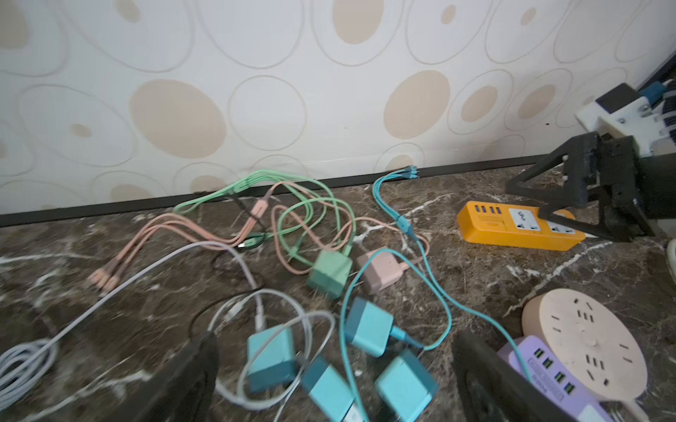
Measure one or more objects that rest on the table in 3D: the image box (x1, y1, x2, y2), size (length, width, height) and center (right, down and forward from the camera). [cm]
teal cube charger: [307, 250, 352, 299]; [4.5, 4.1, 3.4]; [-0.9, 7.2, 28.6] cm

